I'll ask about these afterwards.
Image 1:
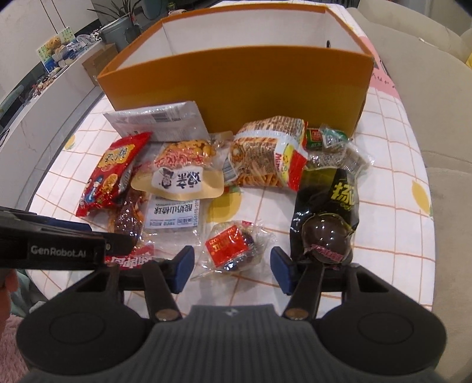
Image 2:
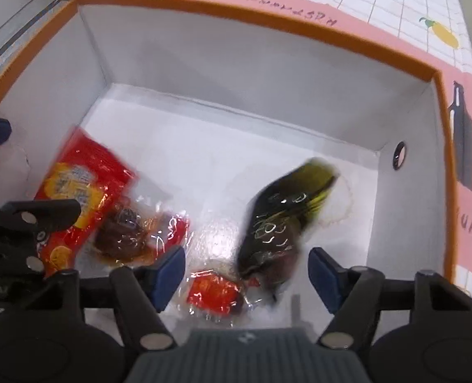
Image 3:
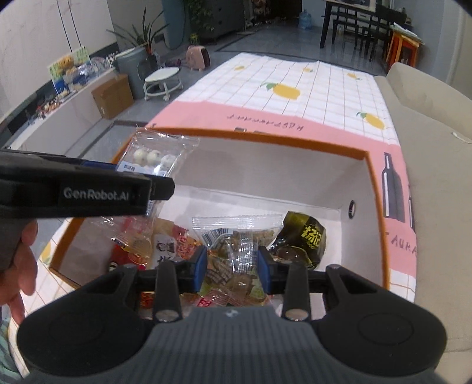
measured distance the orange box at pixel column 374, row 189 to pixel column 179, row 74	198.0 centimetres
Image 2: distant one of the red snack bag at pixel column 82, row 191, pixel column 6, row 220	The red snack bag at pixel column 82, row 191
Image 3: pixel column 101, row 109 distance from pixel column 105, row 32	78.6 centimetres
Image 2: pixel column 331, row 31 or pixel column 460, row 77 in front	Pixel column 331, row 31
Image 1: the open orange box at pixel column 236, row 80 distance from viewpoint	18.6 centimetres
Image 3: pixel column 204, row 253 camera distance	11.8 centimetres
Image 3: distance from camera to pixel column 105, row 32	124.5 centimetres
